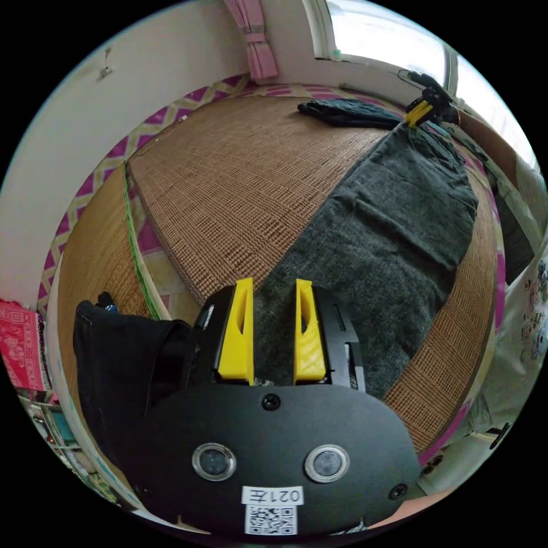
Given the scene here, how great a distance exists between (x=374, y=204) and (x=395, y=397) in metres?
0.27

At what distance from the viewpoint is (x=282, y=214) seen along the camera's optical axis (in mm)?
242

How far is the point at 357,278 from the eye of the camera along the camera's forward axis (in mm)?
181

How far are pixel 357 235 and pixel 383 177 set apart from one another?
0.562 ft

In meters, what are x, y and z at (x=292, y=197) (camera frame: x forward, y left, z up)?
(0.253, -0.025, 0.138)

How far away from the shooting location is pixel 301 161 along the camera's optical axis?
29.1 centimetres

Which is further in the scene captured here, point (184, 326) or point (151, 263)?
point (151, 263)

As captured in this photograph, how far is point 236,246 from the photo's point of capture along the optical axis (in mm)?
231

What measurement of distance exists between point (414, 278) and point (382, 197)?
144 millimetres

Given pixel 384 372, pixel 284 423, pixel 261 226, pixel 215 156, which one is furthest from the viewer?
pixel 215 156

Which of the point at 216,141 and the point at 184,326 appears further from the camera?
the point at 216,141

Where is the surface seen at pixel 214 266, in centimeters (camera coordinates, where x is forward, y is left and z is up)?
(22.6, 9.2, 1.9)

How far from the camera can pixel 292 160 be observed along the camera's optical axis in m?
0.30

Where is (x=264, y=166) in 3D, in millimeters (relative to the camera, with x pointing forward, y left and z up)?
(300, 30, 243)

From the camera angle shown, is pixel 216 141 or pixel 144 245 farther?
pixel 216 141

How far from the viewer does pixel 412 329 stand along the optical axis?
0.15 m

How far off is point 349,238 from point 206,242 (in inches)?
8.61

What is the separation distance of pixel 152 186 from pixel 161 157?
0.27 m

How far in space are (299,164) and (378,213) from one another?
19.4 cm

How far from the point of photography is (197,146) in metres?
0.42

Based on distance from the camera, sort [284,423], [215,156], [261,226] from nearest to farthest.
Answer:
[284,423], [261,226], [215,156]

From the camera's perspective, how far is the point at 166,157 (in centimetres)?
44.8

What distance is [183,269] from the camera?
23.4cm
